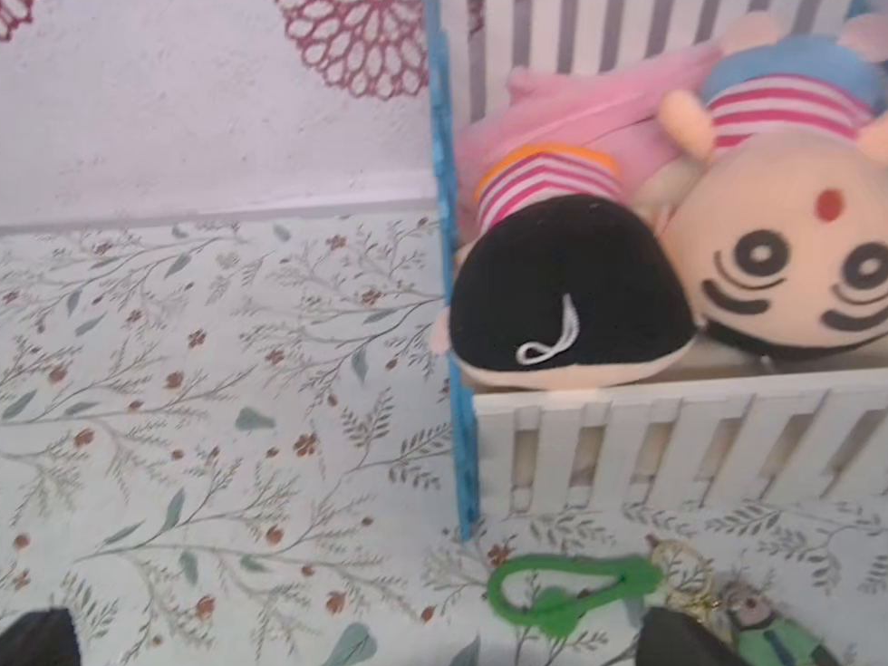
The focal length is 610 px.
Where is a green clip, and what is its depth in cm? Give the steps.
Position in the image: (559, 606)
Opposite edges: (487, 597), (631, 597)
Apparent size = 631 − 487 = 144 px
True size ≈ 7.5 cm
Depth = focal length × true size ÷ apparent size = 610 × 7.5 ÷ 144 = 31.8 cm
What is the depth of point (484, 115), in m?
0.505
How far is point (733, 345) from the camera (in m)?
0.323
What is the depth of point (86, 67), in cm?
56.6
